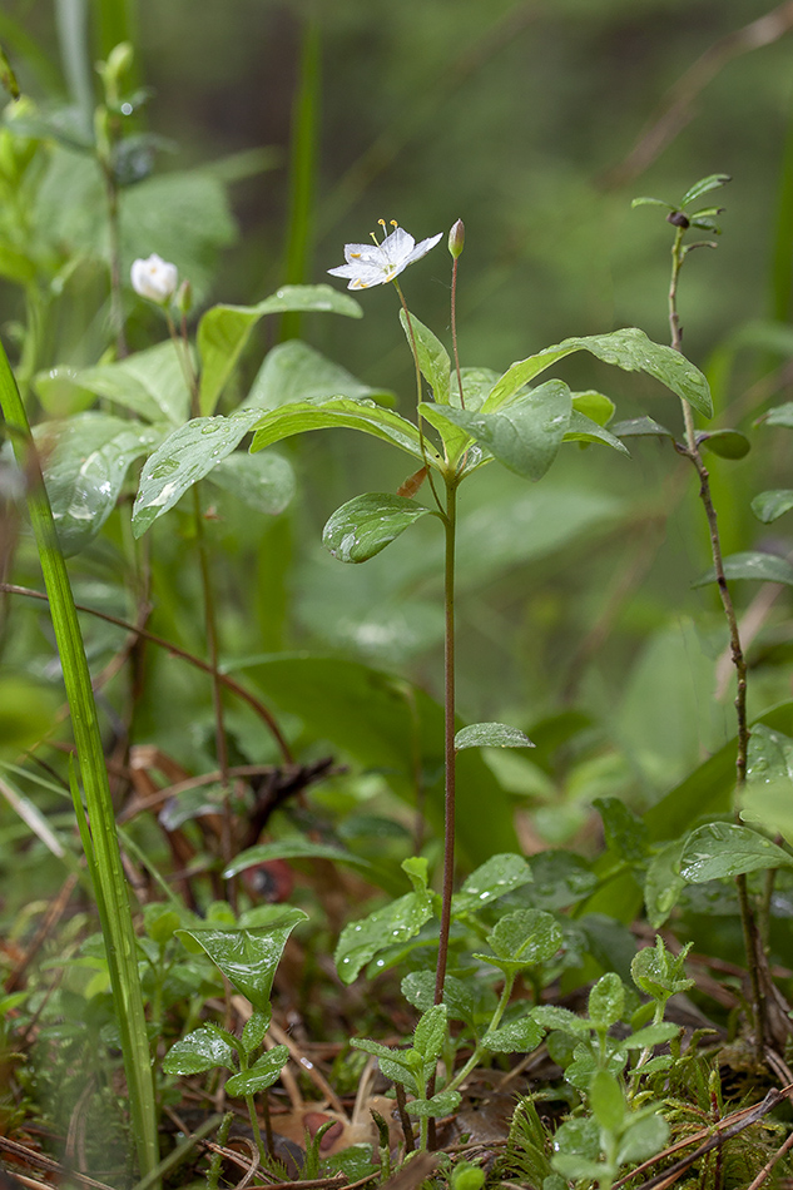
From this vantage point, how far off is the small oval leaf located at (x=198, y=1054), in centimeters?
approx. 19.8 cm
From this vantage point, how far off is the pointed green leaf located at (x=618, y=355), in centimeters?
approx. 18.2 cm
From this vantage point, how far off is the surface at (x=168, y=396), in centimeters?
approx. 27.6 cm
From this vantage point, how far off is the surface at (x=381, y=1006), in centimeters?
approx. 28.5 cm
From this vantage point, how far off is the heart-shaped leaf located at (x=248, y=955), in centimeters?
approx. 20.0 cm
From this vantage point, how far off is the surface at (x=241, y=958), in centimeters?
approx. 19.9 cm
